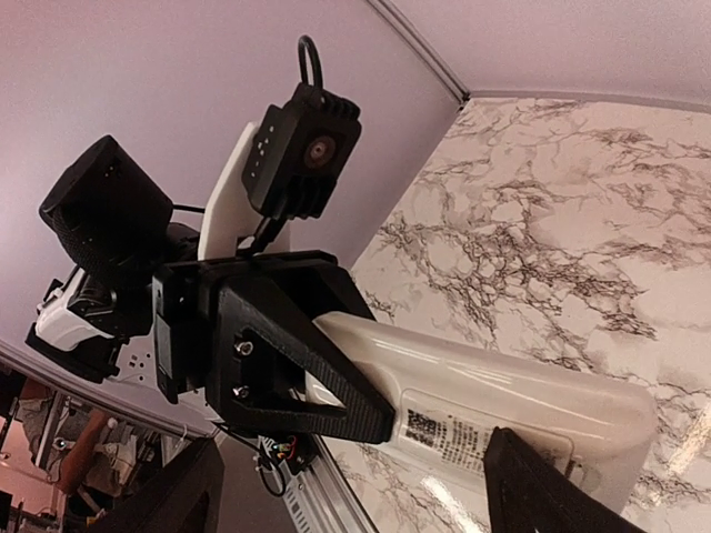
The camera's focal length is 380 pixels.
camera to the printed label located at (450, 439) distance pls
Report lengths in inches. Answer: 4.2 inches, roughly.
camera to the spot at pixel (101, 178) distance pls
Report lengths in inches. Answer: 6.4 inches, roughly.
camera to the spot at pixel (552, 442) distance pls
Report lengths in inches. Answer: 3.3 inches, roughly.
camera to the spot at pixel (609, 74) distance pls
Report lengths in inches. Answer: 17.9 inches, roughly.
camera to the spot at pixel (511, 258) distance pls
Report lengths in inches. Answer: 19.4 inches, roughly.
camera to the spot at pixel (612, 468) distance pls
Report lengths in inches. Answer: 2.9 inches, roughly.
